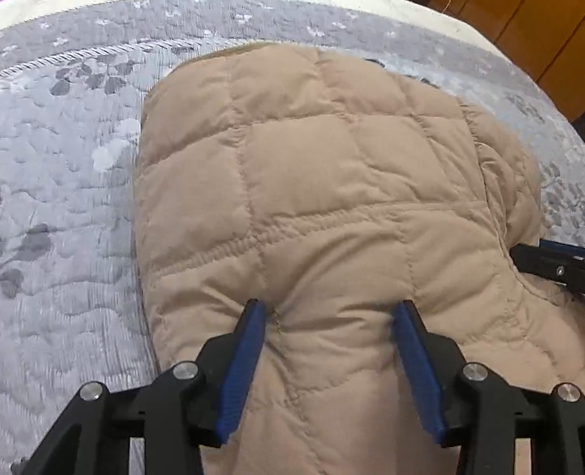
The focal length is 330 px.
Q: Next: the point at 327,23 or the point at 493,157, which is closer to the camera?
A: point at 493,157
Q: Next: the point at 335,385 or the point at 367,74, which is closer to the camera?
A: point at 335,385
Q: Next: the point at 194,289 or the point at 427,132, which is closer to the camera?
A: point at 194,289
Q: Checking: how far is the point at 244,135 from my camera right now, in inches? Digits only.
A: 5.0
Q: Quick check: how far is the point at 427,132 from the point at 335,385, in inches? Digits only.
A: 4.8
